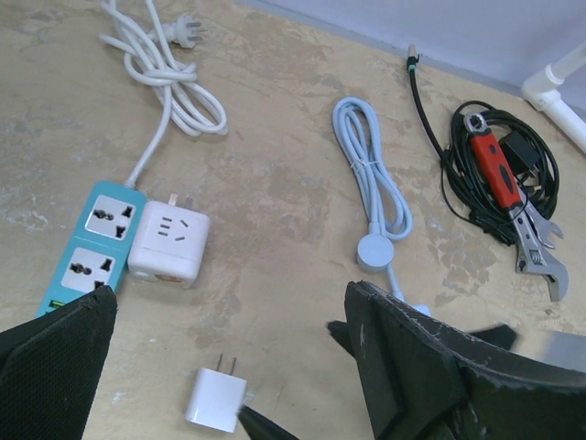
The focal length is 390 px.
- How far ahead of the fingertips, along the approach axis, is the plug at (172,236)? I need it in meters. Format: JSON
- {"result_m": 0.126}
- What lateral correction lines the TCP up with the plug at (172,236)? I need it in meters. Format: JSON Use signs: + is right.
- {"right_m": -0.061}
